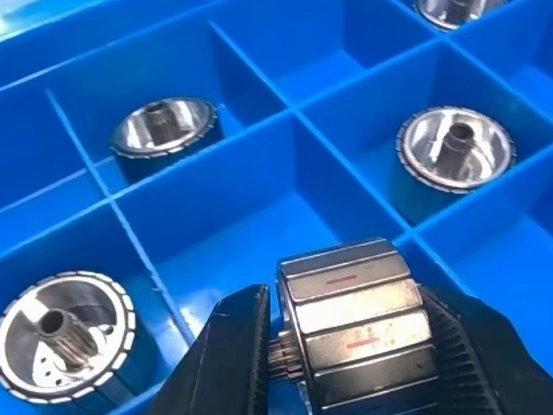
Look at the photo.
Nearer to camera: the point at [97, 8], or the point at [408, 370]?
=> The point at [408, 370].
If I'm looking through this camera, how far away is the point at [369, 123]? [m]
=> 0.173 meters.
What's the straight distance from the point at [456, 308] over to the point at [92, 412]? [m]
=> 0.090 meters.
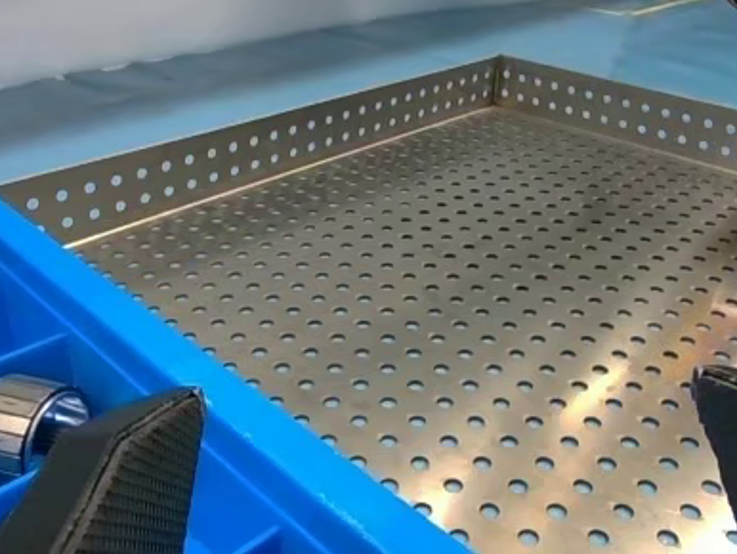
Nearer to camera: the point at [272, 325], or the point at [590, 425]?
=> The point at [590, 425].
If I'm looking through this camera, how far away is the point at [354, 23]? [m]
=> 0.826 meters.
What's the straight distance from the point at [272, 325] over to the point at [273, 44]? [m]
=> 0.481 meters.
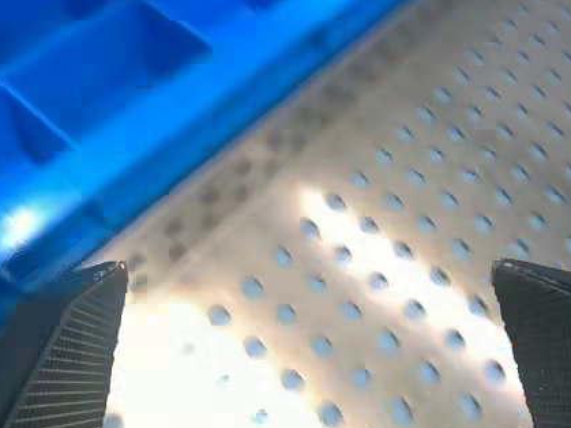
Nearer to camera: the point at [378, 421], or the point at [459, 205]?
=> The point at [378, 421].
If I'm looking through this camera, how far away is the point at [62, 59]? [m]
=> 0.191 meters.
What's the straight distance from the point at [62, 59] over to the point at [548, 240]? [m]
=> 0.199 meters.
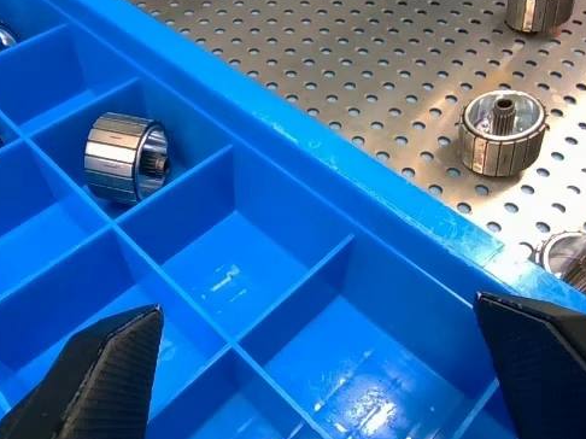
Nearer to camera: the point at [100, 376], or the point at [124, 236]?
=> The point at [100, 376].
If I'm looking through this camera, how far away is the point at [244, 363]? [m]
=> 0.134 meters.
What's the straight distance from the point at [459, 21] over to the point at [281, 5]? [m]
=> 0.130 meters.
